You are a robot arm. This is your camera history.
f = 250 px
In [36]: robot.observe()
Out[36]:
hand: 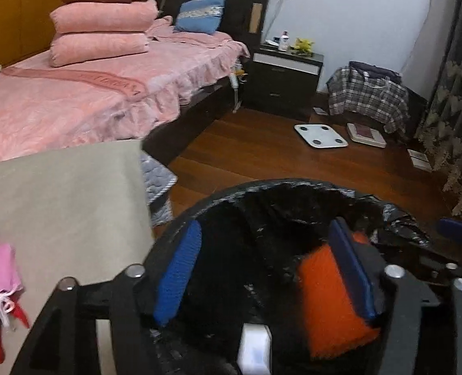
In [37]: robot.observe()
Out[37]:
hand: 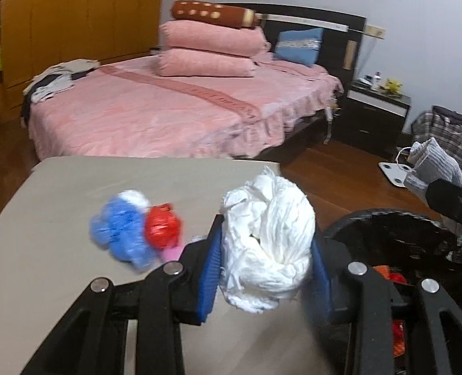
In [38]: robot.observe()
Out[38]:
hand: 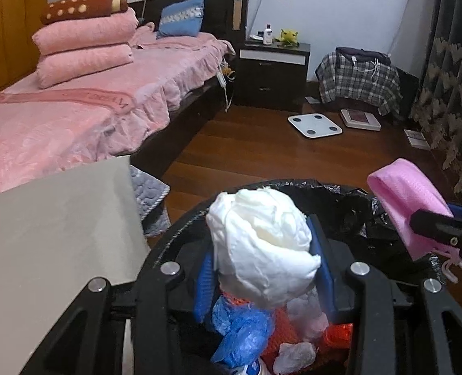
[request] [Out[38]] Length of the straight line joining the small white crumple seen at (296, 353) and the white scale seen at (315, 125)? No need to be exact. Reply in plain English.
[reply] A string stretched from the small white crumple seen at (296, 353) to the white scale seen at (315, 125) would measure 1.5m.
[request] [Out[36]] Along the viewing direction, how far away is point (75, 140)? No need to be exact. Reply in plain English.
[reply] Point (75, 140) is at a depth of 0.6m.
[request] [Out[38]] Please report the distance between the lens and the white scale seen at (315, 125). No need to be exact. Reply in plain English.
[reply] From the lens, the white scale seen at (315, 125) is about 1.5m away.
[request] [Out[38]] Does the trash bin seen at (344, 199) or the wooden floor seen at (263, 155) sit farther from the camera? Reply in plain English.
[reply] Out of the trash bin seen at (344, 199) and the wooden floor seen at (263, 155), the one further from the camera is the wooden floor.
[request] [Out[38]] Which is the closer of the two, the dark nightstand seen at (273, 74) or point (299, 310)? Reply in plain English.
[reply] Measured from the camera, the closer of the dark nightstand seen at (273, 74) and point (299, 310) is point (299, 310).
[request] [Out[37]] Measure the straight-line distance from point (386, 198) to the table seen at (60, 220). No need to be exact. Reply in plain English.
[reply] Measured in 3D, the distance from point (386, 198) to the table seen at (60, 220) is 1.5m.
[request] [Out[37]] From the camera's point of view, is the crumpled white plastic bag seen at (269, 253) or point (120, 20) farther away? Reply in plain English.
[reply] Of point (120, 20) and the crumpled white plastic bag seen at (269, 253), the camera is farther from point (120, 20).
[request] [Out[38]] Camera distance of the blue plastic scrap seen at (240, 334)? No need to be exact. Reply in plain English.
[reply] The blue plastic scrap seen at (240, 334) is at a depth of 0.3m.
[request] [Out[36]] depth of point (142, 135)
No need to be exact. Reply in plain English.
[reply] Point (142, 135) appears at a camera distance of 0.9m.
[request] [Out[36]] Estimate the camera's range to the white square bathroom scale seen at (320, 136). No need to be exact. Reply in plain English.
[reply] The depth at the white square bathroom scale seen at (320, 136) is 1.5m.
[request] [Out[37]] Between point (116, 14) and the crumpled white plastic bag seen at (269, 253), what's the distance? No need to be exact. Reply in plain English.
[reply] The distance of point (116, 14) from the crumpled white plastic bag seen at (269, 253) is about 3.6m.
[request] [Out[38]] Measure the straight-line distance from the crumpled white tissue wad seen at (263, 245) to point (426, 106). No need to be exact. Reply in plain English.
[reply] The segment joining the crumpled white tissue wad seen at (263, 245) and point (426, 106) has a length of 1.9m.
